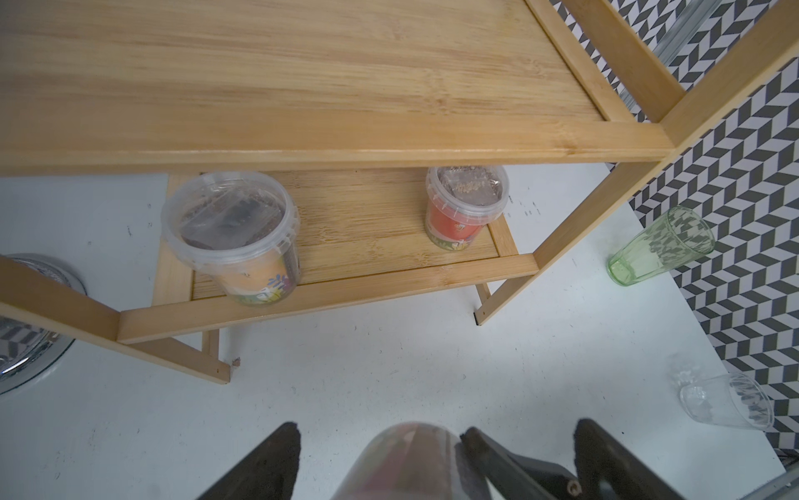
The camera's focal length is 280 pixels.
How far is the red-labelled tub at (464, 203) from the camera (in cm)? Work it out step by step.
Real size: about 6.5 cm
Opposite edges: (427, 208), (504, 208)
Apparent size = 504 - 427 = 77 px
Distance = focal length * real size / apparent size = 280 * 6.5 / 77 = 23.6 cm
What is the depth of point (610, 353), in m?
0.475
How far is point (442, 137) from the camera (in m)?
0.122
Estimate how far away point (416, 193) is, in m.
0.300
